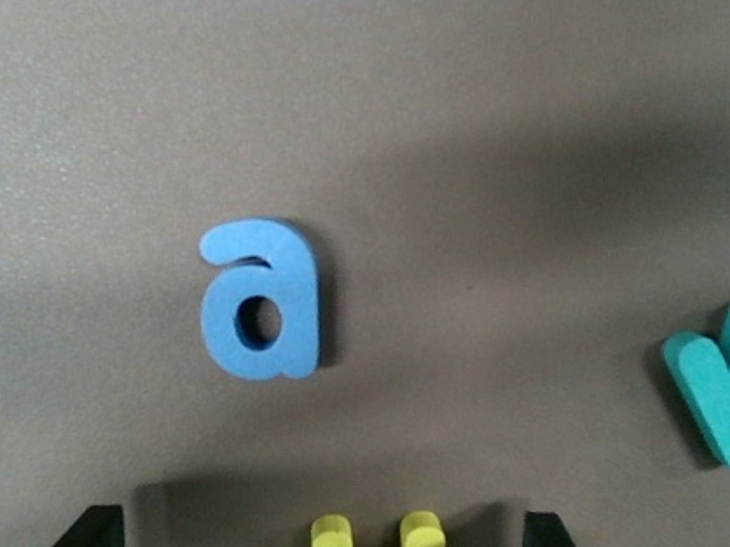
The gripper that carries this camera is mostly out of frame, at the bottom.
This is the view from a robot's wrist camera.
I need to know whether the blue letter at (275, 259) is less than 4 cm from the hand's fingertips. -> nope
